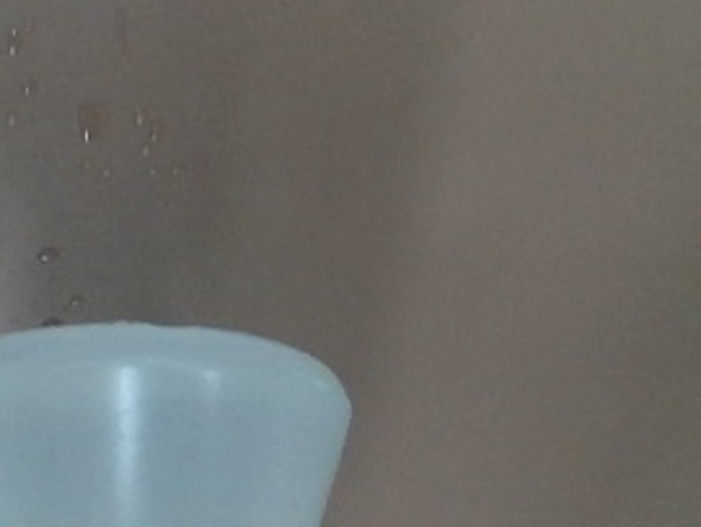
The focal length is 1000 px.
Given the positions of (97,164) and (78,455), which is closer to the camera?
(78,455)

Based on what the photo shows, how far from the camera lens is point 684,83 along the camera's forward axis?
17.55 inches

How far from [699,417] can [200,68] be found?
1.179 ft

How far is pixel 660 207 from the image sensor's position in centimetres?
47.7

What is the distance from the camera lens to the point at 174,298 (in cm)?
39.6

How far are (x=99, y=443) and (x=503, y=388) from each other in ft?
1.300

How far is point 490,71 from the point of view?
40.3cm

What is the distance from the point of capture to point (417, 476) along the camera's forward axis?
20.00 inches

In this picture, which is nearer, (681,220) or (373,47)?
(373,47)

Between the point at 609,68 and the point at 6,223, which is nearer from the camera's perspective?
the point at 6,223

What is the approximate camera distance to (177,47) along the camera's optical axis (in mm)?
346

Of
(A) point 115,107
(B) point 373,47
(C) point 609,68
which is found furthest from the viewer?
(C) point 609,68

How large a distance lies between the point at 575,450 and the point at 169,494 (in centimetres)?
45.4

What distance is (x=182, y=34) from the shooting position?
345mm

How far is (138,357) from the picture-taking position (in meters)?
0.122

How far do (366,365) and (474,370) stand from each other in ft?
0.194

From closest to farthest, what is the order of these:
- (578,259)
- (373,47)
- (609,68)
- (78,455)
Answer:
(78,455), (373,47), (609,68), (578,259)

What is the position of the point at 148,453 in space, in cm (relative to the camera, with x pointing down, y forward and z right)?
(2.3, 12.0, -2.5)

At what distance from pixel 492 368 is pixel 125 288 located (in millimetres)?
191

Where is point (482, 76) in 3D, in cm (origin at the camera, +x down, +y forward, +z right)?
(-7.1, 40.3, 4.9)

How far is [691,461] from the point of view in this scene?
0.591 meters

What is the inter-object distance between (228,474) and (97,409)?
0.75 inches

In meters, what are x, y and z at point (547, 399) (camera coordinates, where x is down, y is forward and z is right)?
(0.069, 0.515, 0.096)
